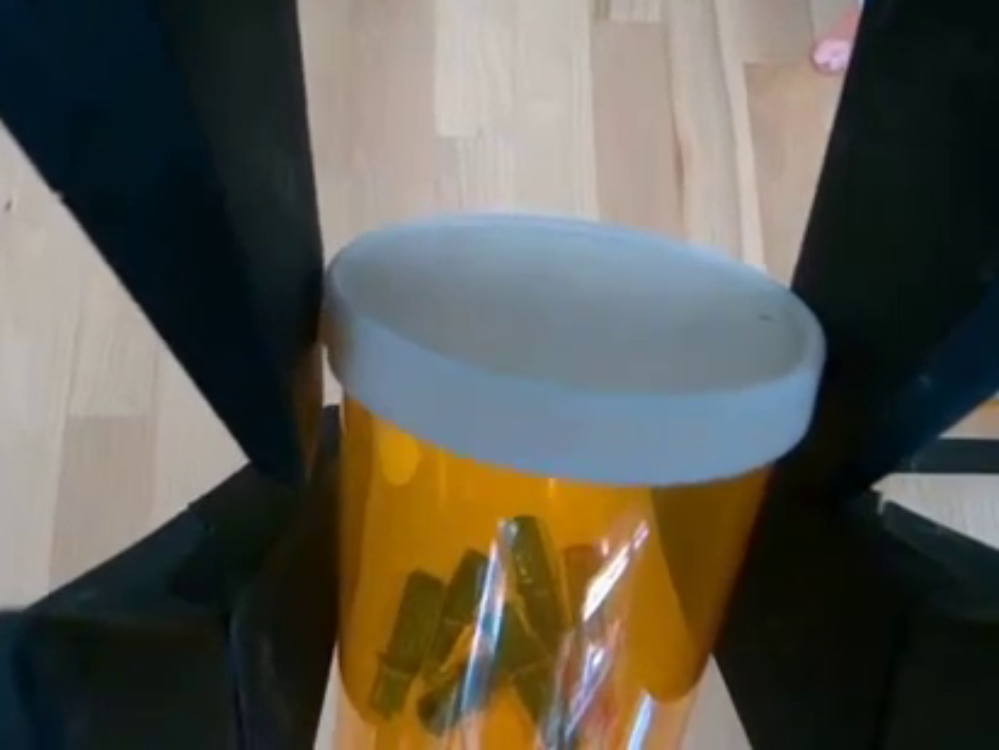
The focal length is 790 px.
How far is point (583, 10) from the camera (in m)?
0.477
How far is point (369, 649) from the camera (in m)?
0.079
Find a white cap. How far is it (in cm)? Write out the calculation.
Location: (578, 350)
Endpoints: (329, 312), (816, 385)
Apparent span = √((816 - 329)² + (385 - 312)²) = 492 px
Actual span ≈ 4.3 cm
Distance = focal length × actual span / apparent span = 790 × 4.3 / 492 = 6.9 cm
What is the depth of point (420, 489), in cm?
6.9
